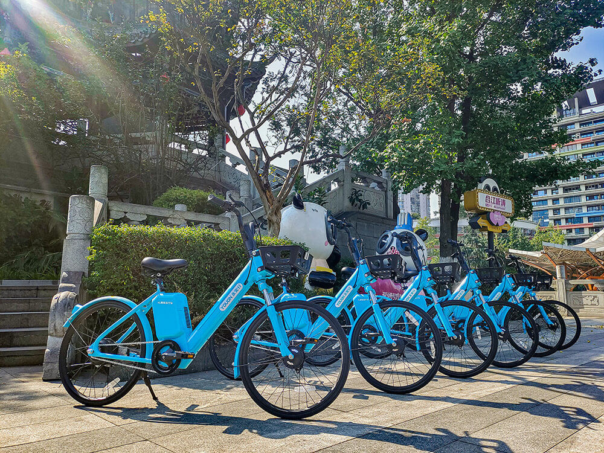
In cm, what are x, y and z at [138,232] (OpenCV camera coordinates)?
(-207, 8, 570)

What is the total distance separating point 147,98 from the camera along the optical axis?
41.6ft

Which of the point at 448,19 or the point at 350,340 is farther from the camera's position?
the point at 448,19

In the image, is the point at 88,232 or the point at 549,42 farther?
the point at 549,42

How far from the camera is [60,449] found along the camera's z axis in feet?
8.98

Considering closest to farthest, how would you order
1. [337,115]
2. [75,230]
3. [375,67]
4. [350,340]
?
[350,340] < [75,230] < [375,67] < [337,115]

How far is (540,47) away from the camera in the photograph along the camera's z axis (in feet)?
43.1

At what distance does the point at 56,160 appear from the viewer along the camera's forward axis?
41.7ft

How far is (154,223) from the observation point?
810 cm

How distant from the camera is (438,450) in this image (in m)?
2.67

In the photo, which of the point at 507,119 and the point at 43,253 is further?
the point at 507,119

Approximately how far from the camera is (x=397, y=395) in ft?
13.5

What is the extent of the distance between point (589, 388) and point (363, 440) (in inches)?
115

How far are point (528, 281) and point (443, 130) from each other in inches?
233

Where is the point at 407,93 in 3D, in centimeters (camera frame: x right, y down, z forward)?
(278, -352, 1191)

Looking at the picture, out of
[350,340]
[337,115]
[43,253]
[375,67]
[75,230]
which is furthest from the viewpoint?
[337,115]

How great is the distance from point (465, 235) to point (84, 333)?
176ft

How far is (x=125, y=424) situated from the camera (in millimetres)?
3213

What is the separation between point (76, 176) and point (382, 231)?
9609 mm

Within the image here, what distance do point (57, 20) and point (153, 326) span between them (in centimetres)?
1489

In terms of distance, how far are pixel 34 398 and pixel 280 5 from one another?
9066 millimetres

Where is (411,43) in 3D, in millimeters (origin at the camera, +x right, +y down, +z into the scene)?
(2818, -4713, 11594)

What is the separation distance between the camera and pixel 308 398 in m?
3.47
